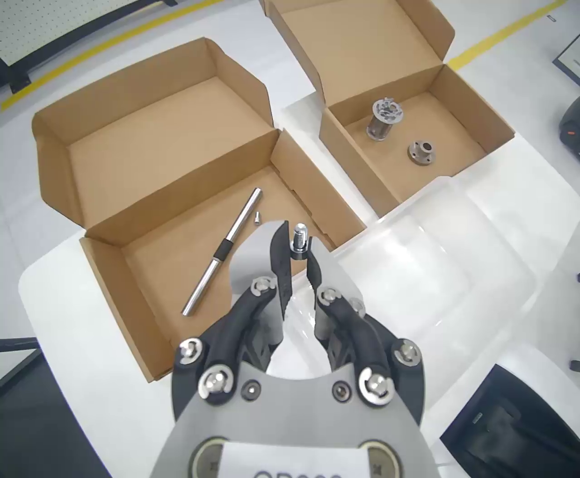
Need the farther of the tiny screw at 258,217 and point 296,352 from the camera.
tiny screw at 258,217

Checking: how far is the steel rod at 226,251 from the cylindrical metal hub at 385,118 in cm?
35.5

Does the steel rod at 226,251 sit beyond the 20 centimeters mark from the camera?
Yes.

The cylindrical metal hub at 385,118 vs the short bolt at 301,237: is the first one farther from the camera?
Yes.

